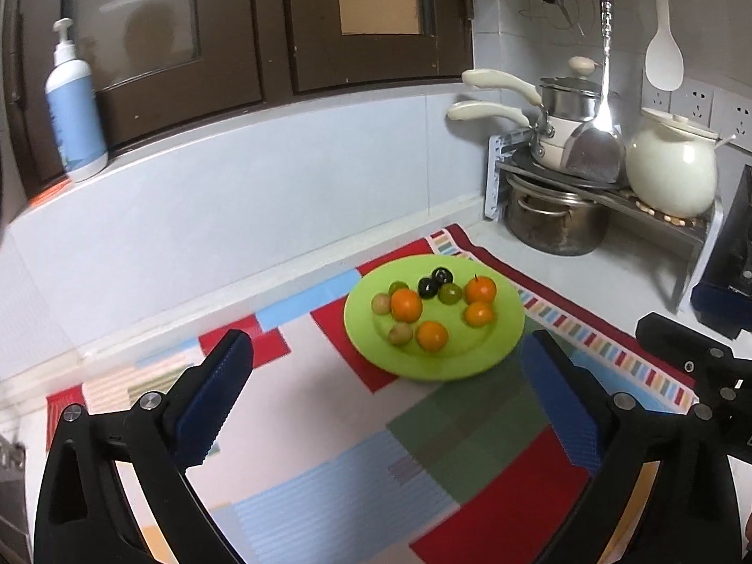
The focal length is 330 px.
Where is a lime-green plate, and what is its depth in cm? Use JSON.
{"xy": [490, 357], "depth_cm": 32.0}
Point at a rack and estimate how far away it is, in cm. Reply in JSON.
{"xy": [622, 203], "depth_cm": 37.6}
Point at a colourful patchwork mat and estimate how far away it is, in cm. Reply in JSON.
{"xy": [338, 480], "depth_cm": 22.9}
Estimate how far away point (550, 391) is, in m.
0.08
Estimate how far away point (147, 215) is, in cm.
29.5
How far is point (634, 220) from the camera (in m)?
0.53
